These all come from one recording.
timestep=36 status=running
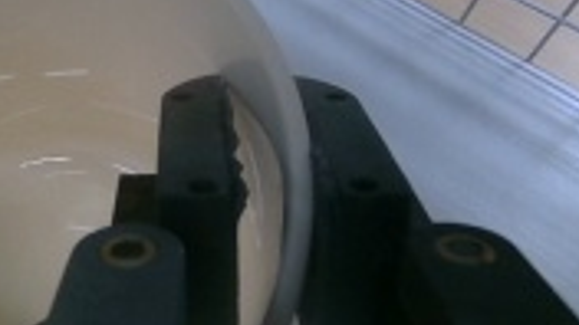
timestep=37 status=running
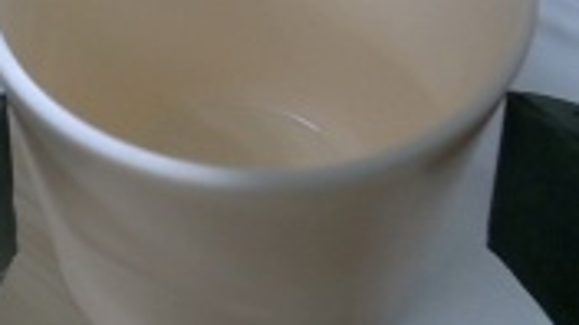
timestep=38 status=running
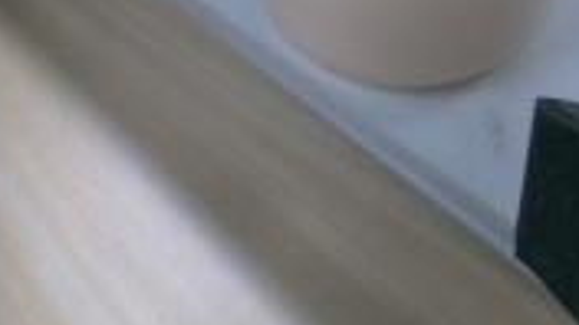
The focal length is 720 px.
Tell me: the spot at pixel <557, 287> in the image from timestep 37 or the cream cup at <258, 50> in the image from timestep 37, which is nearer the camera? The spot at pixel <557, 287> in the image from timestep 37
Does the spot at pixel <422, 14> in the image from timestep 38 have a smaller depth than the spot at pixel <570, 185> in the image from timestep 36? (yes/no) Yes
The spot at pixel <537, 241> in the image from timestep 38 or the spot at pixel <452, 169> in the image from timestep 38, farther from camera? The spot at pixel <452, 169> in the image from timestep 38
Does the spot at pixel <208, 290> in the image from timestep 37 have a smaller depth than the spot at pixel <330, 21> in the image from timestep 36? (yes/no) Yes
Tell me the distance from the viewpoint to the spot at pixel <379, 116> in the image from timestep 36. 8.7 inches
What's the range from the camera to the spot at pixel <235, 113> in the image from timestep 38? 8.7 inches
